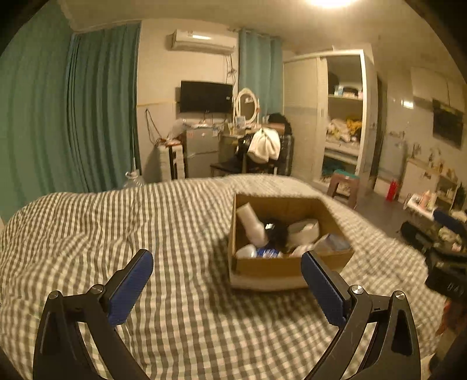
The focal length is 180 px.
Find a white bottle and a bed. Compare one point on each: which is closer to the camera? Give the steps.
White bottle: at (252, 226), depth ≈ 38.4 cm
Bed: at (175, 292), depth ≈ 27.6 cm
Comparison: 27.6 < 38.4
Answer: bed
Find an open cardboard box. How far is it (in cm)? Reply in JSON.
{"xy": [274, 267], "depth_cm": 25.0}
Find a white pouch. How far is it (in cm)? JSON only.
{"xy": [303, 231], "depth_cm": 37.5}
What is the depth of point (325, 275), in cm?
8.0
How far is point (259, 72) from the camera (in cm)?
228.7
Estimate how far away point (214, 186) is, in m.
0.625
